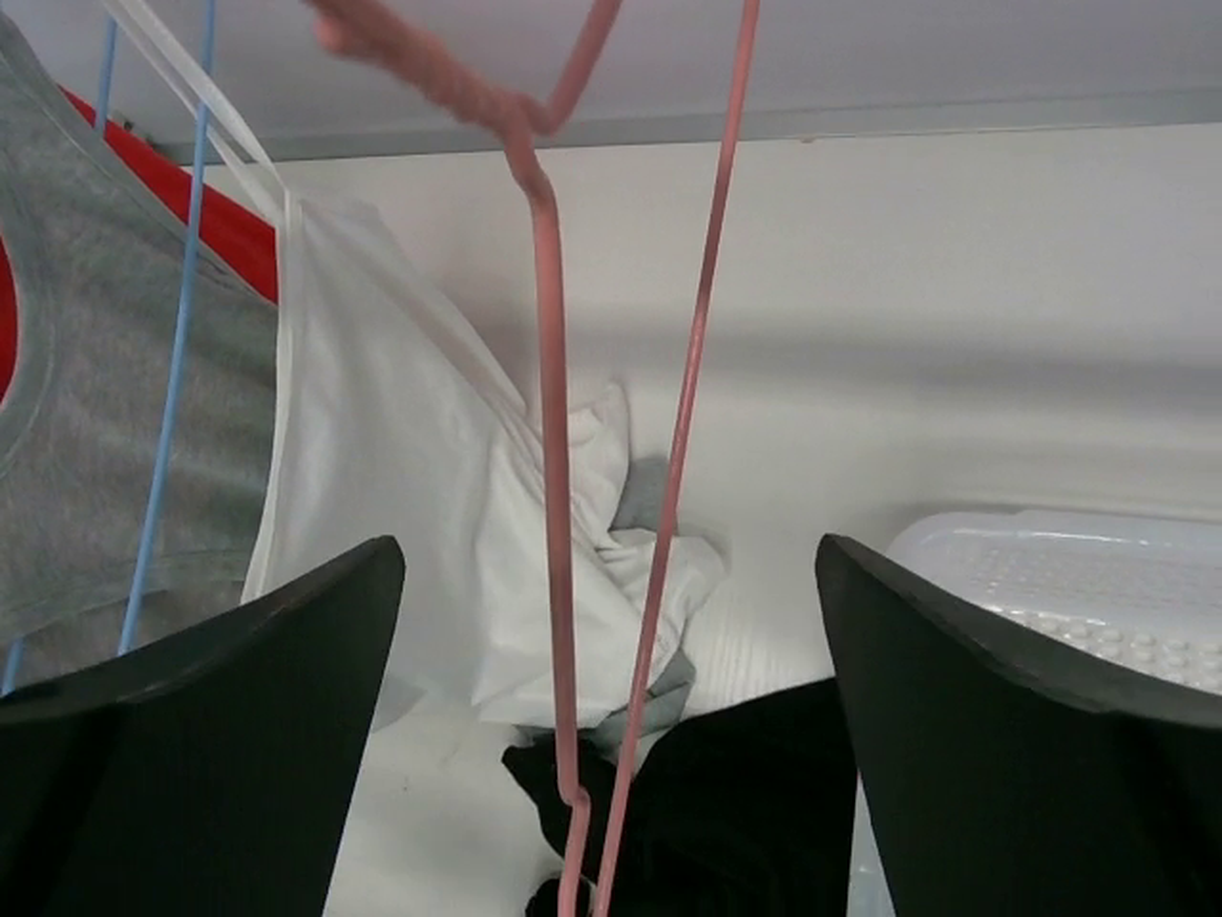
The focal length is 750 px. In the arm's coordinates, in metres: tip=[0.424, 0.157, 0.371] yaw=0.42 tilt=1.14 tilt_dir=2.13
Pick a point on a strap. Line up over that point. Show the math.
Strap: at (146, 42)
Going straight down, the gripper lands at: (771, 618)
Gap right in the picture ≈ -0.188 m
Gap up in the picture ≈ 0.200 m
Picture right, in the arm's axes = (cos(yaw), sin(yaw)) = (cos(0.42), sin(0.42)) = (0.913, 0.408)
Picture up, in the arm's axes = (-sin(yaw), cos(yaw)) = (-0.408, 0.913)
Move = gap right · picture right + gap up · picture up = -0.188 · (0.913, 0.408) + 0.200 · (-0.408, 0.913) = (-0.253, 0.106) m
New position = tip + move = (0.424, 0.157) + (-0.253, 0.106) = (0.171, 0.263) m
Length of the move = √((-0.253)² + 0.106²) = 0.274 m
Lined up already (within 0.02 m)? 0.274 ≥ 0.02, so no
